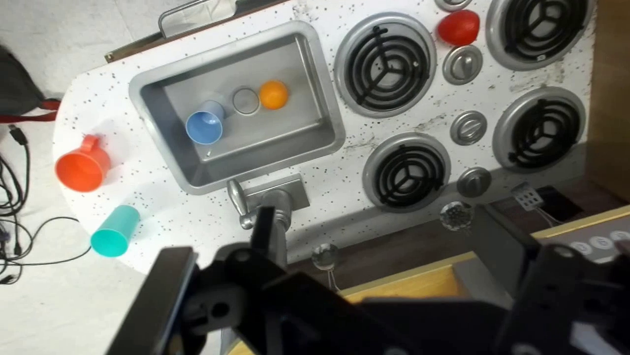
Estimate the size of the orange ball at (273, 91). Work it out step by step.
Actual size ≈ 4.0 cm
Endpoints: (273, 80), (273, 109)
Apparent size = 109 − 80 = 29 px
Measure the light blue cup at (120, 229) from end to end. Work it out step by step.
Actual size ≈ 7.6 cm
Endpoints: (99, 254), (137, 211)
Apparent size = √((137 − 99)² + (254 − 211)²) = 57 px
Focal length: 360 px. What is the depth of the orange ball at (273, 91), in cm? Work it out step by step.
Depth = focal length × actual size ÷ apparent size = 360 × 4.0 ÷ 29 = 49.7 cm
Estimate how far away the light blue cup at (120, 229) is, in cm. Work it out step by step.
Depth = focal length × actual size ÷ apparent size = 360 × 7.6 ÷ 57 = 48.0 cm
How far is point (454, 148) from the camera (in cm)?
52.7
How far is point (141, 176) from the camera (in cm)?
51.5
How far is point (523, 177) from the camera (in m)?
0.559
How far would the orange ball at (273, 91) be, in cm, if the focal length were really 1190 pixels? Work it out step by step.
Depth = focal length × actual size ÷ apparent size = 1190 × 4.0 ÷ 29 = 164.1 cm
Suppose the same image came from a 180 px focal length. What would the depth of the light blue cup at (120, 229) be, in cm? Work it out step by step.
Depth = focal length × actual size ÷ apparent size = 180 × 7.6 ÷ 57 = 24.0 cm
